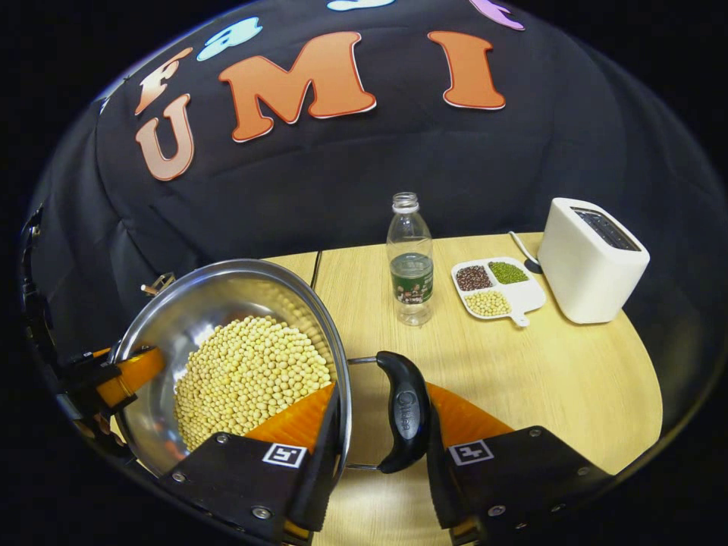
[request] Looking at this photo, what's the depth of the bottle @ <411, 262> (centimeters)?
[reply] The camera is 29.7 cm from the bottle @ <411, 262>.
[request] what's the real distance the bottle @ <411, 262> to the spot at pixel <290, 111>
Report lengths in centimeters.
[reply] Around 47.6 cm, point to point.
[request] what is distance of the spot at pixel <475, 328> to the camera
Report lengths in centimeters.
[reply] Looks like 34.4 cm.
[request] How far does the camera sit from the spot at pixel <396, 396> (centimeters)?
[reply] Close to 10.1 cm.
[request] Give the 3D distance separating the spot at pixel <445, 215> and the spot at pixel <475, 328>. Report lengths in centimeters.
[reply] The distance is about 37.8 cm.
